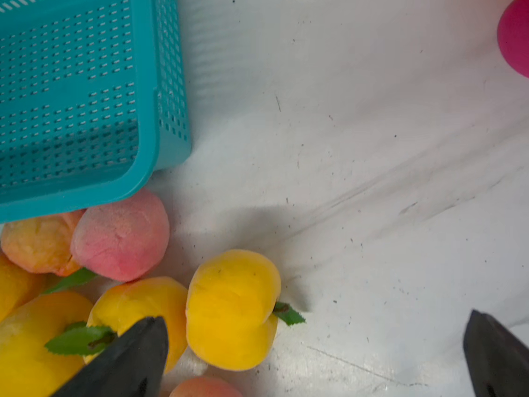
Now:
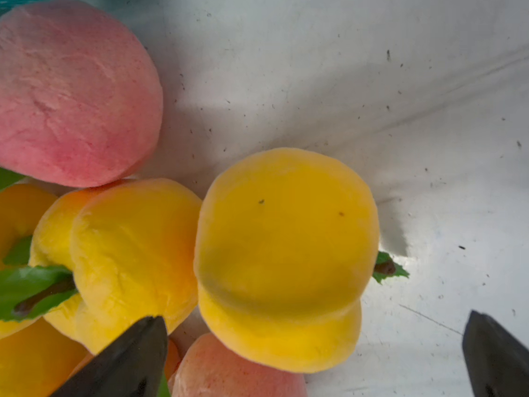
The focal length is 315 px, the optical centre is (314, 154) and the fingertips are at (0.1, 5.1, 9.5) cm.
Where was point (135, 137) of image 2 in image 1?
[155, 251]
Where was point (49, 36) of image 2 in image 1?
[124, 204]
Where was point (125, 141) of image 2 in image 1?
[150, 253]
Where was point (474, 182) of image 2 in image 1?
[335, 262]
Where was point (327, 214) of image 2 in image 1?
[250, 276]
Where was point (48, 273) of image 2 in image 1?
[100, 331]
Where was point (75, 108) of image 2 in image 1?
[132, 236]
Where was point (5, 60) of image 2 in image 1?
[105, 216]
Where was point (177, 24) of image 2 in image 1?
[179, 189]
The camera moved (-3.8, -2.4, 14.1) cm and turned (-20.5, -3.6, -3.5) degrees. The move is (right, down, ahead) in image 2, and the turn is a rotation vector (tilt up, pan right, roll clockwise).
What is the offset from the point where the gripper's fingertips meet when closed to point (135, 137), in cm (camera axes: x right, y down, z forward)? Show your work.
Match in image 1: (155, 251)
Lens distortion: small
With the camera's turn undone = (155, 251) rotated by (20.5, 3.6, 3.5) degrees = (183, 126)
Shift in x = 183 - 135 = 48 px
Pixels from centre = 183 - 314 = -131 px
Depth = (focal length * move right - pixels from centre * move ahead) / shift = (315 * (-3.8) - (-131) * 14.1) / 48 = (-1197 - (-1847.1)) / 48 = 650.1 / 48 = 13.5 cm
Right of the camera = (x - centre x) * depth / focal length = (135 - 314) * 13.5 / 315 = -7.7 cm
Down from the camera = (y - centre y) * depth / focal length = (137 - 154) * 13.5 / 315 = -0.7 cm
From the fingertips = (right, down, depth) - fingertips = (-7.7, -0.7, 13.5) - (0.1, 5.1, 9.5) = (-7.8, -5.8, 4.0) cm
Is that point where the fingertips would close? no
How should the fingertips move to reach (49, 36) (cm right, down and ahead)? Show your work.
Match in image 1: (124, 204)
Lens distortion: small
With the camera's turn undone = (124, 204) rotated by (20.5, 3.6, 3.5) degrees = (149, 79)
Shift in x = 149 - 49 = 100 px
Pixels from centre = 149 - 314 = -165 px
Depth = (focal length * move right - pixels from centre * move ahead) / shift = (315 * (-3.8) - (-165) * 14.1) / 100 = (-1197 - (-2326.5)) / 100 = 1129.5 / 100 = 11.3 cm
Right of the camera ≈ -9.5 cm
Down from the camera ≈ -4.0 cm
From the fingertips = (right, down, depth) - fingertips = (-9.5, -4.0, 11.3) - (0.1, 5.1, 9.5) = (-9.6, -9.1, 1.8) cm
Is that point where the fingertips would close? no
